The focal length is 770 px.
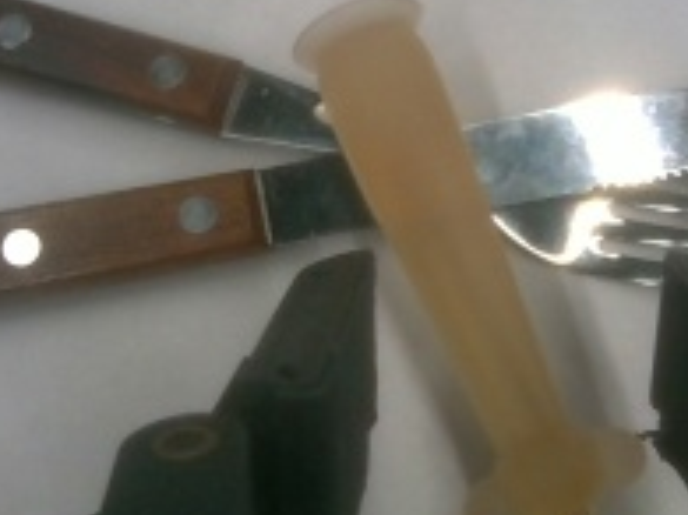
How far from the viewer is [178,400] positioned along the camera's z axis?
12.9cm

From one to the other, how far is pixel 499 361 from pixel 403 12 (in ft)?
0.187

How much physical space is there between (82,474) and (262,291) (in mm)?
41

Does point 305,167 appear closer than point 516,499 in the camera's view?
No

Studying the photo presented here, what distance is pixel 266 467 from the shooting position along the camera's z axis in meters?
0.072

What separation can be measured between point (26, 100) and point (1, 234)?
0.095 ft

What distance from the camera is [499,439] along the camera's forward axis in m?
0.107

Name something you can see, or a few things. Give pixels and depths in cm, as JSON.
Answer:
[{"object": "beige plastic handle", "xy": [425, 167], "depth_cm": 11.3}, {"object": "wooden-handled knife", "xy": [650, 132], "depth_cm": 12.2}]

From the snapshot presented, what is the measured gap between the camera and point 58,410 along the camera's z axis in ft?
0.431

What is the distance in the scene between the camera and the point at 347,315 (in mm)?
86

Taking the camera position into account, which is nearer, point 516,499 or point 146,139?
point 516,499

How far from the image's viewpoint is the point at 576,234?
0.413ft

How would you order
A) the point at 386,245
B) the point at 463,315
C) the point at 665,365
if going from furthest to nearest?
1. the point at 386,245
2. the point at 463,315
3. the point at 665,365

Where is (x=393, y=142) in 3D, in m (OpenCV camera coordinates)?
(0.008, -0.017, 0.114)

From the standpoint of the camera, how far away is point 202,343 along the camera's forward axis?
0.131 m

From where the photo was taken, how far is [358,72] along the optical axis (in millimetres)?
116

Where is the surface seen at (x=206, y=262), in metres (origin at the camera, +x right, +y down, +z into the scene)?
(-0.021, 0.001, 0.126)
